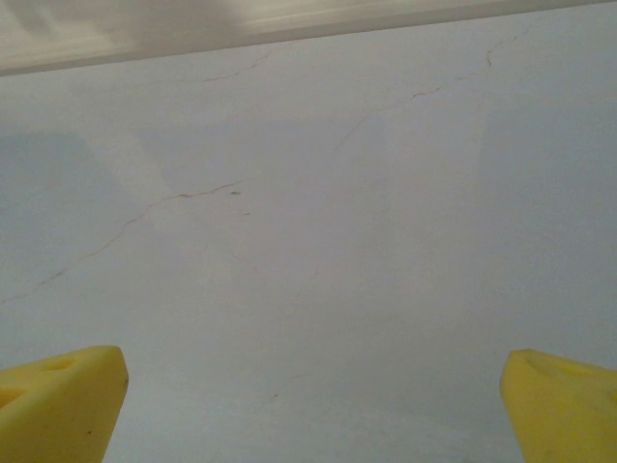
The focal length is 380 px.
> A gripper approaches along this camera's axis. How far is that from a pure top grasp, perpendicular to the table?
Approximately 42 deg
